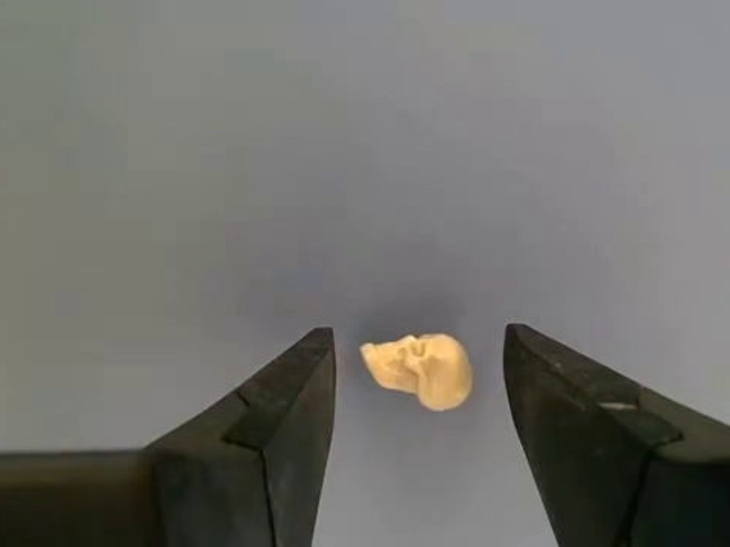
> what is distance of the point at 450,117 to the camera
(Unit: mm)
107
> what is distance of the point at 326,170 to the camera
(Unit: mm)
108
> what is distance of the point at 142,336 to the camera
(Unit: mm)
115
